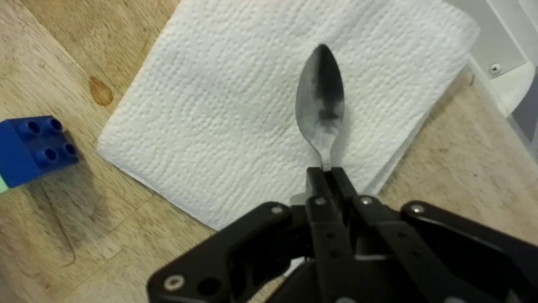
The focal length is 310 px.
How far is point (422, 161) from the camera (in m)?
0.180
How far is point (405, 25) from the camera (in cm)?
16.0
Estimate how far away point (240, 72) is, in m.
0.172
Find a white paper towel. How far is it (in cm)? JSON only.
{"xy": [200, 136], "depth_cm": 18.2}
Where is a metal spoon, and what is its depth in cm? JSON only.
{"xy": [320, 89], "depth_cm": 15.1}
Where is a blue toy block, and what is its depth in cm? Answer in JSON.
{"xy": [38, 152], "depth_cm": 16.3}
